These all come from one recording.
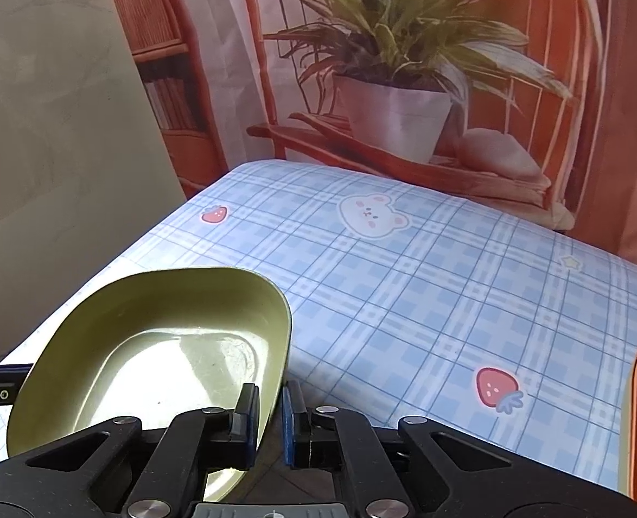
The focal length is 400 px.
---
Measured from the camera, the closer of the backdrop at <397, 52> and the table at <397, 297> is the table.
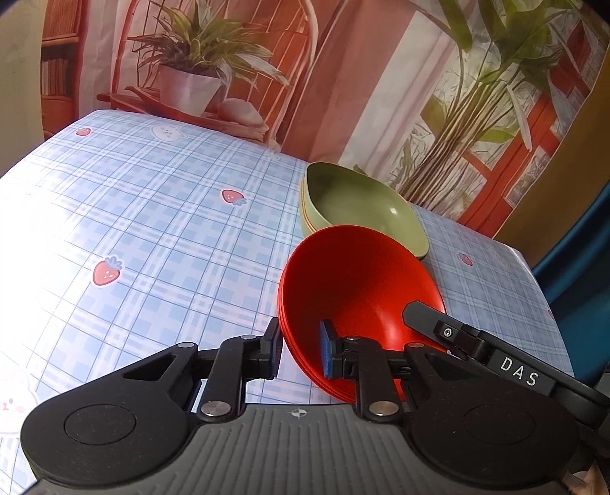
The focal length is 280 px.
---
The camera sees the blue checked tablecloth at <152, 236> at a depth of 237 mm.
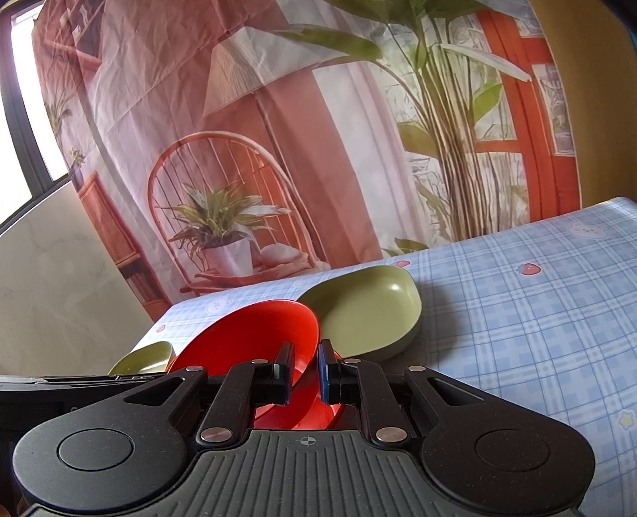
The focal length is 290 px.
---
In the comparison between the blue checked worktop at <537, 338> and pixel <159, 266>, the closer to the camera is the blue checked worktop at <537, 338>.
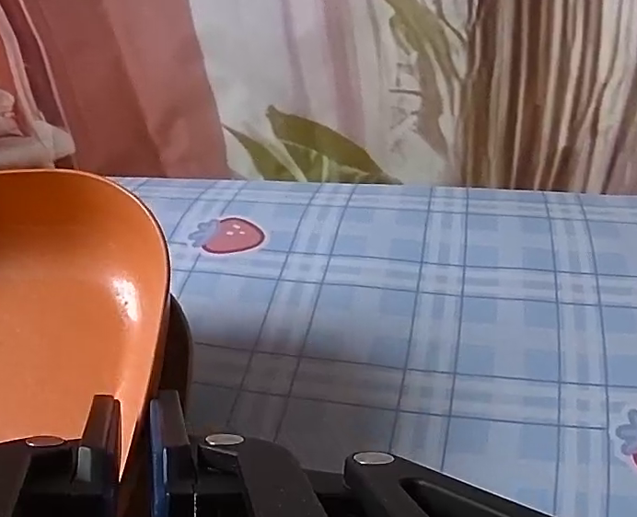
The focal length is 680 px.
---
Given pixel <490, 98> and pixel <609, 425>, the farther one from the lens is pixel <490, 98>.
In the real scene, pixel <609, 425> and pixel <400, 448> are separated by 68 mm, point to point.
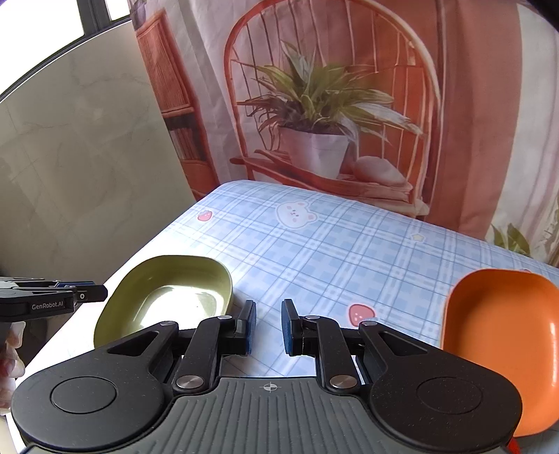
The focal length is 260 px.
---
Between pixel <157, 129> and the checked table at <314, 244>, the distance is 809 mm.
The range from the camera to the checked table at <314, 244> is 302 mm.
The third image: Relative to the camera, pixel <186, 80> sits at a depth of 450 mm.
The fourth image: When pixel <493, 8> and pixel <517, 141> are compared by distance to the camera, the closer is pixel <493, 8>.
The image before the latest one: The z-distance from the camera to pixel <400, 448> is 201 mm.
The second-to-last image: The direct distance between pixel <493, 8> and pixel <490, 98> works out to 51 mm.
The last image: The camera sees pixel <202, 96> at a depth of 542 mm.
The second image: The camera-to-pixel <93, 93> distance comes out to 460 mm.
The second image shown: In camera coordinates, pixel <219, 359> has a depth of 83 mm.
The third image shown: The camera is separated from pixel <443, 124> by 372 mm.
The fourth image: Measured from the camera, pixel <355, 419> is 210 mm away.
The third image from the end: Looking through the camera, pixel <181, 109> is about 492 mm away.
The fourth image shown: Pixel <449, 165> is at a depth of 377 mm.
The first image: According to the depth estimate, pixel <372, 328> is 240 mm from the camera.
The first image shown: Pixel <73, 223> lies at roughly 884 mm from the camera.
